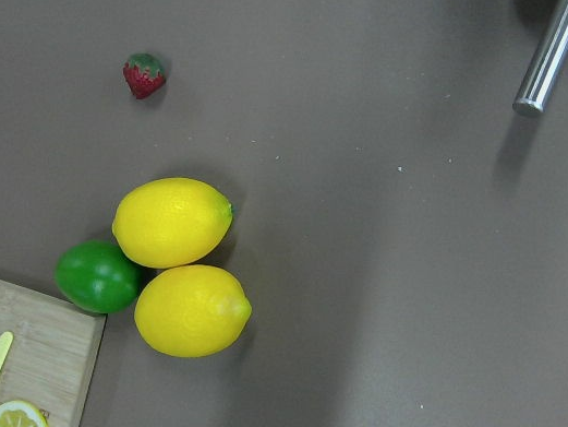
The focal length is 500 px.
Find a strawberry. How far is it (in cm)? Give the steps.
Location: (144, 74)
Edge pixels: (127, 82), (161, 65)
Apparent size = sqrt((161 - 127)^2 + (82 - 65)^2) = 38 px
Real size: about 3.1 cm
Distance = focal length * real size / apparent size = 500 * 3.1 / 38 = 40.8 cm
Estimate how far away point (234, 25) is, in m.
0.421
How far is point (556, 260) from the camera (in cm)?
35.8
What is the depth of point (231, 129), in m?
0.414
